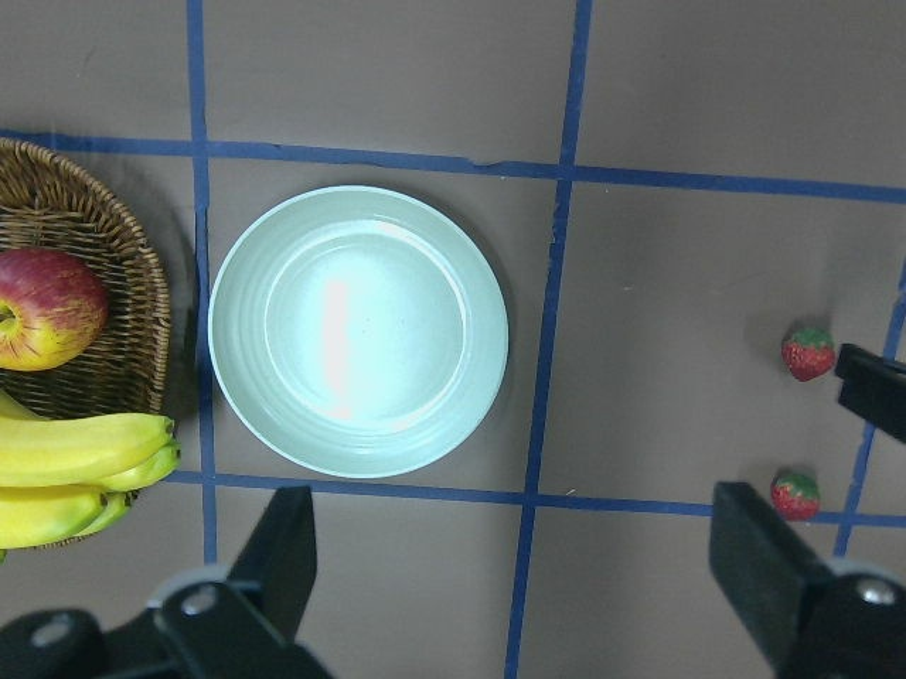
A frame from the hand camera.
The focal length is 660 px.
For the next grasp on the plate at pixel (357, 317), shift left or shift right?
Left!
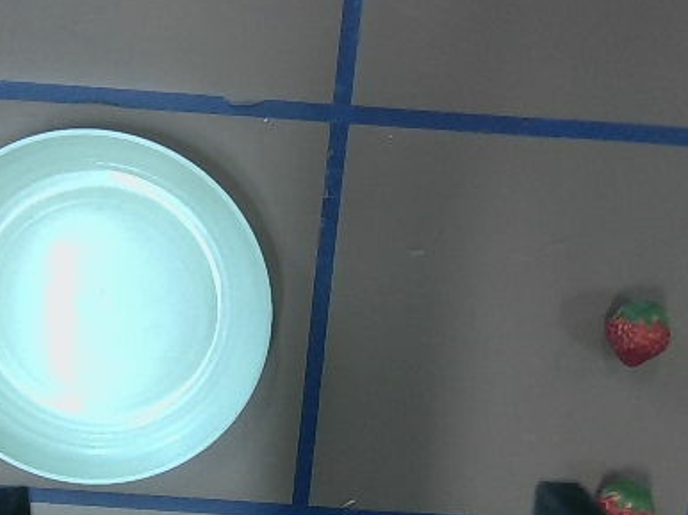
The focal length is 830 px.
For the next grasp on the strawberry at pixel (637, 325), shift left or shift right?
Right!
